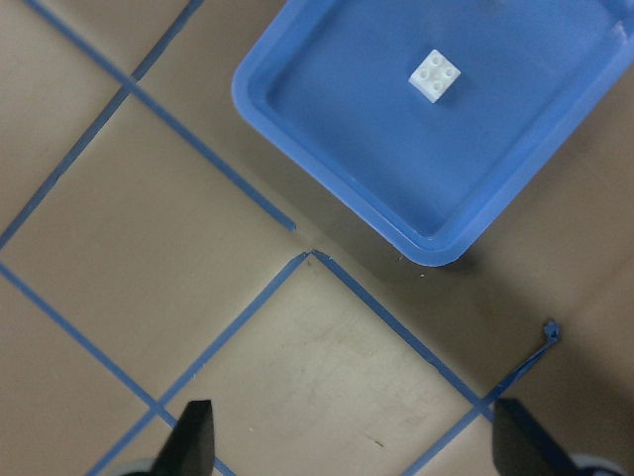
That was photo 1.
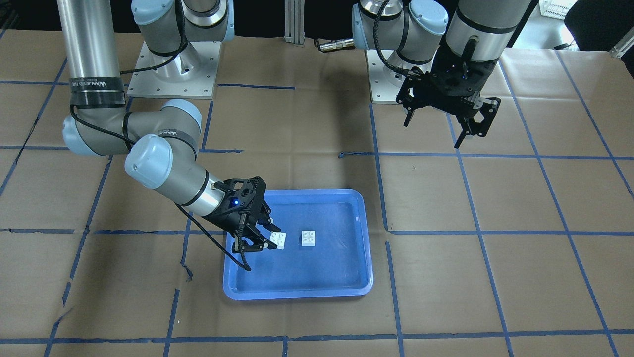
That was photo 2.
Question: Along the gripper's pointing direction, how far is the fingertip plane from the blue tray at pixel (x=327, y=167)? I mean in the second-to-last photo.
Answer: ~24.4 cm

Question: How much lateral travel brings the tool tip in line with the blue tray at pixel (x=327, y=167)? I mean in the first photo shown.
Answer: 0.8 cm to the left

